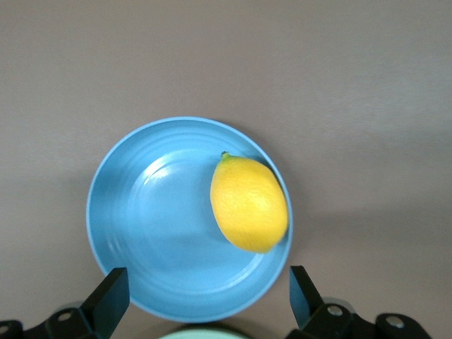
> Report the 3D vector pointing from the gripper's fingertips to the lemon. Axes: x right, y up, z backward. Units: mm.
(27, 34, -41)
